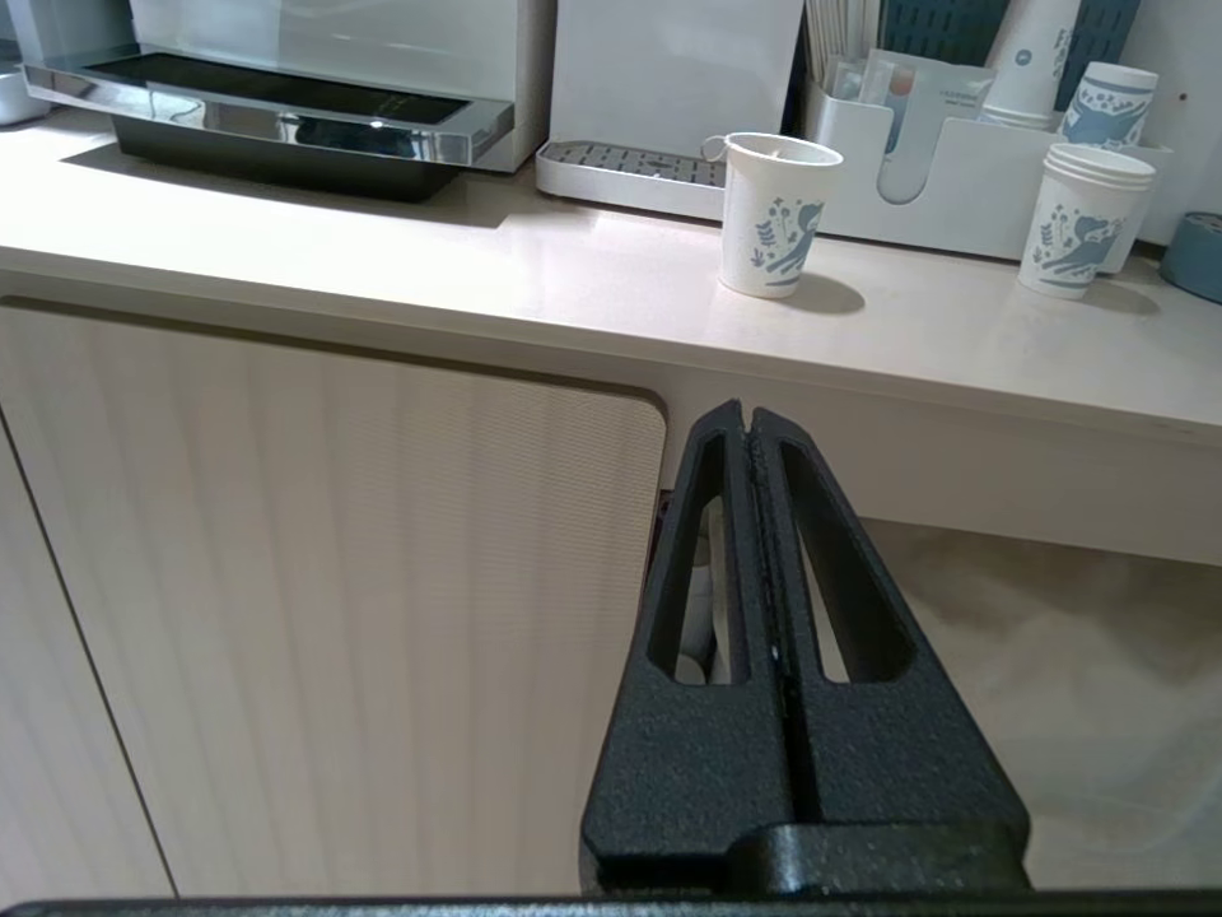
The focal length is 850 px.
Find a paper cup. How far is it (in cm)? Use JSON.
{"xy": [1113, 97], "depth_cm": 64.7}
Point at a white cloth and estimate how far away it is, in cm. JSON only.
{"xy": [1192, 696], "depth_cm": 76.1}
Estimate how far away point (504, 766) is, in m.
0.681
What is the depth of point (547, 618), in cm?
58.7
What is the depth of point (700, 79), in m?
0.688
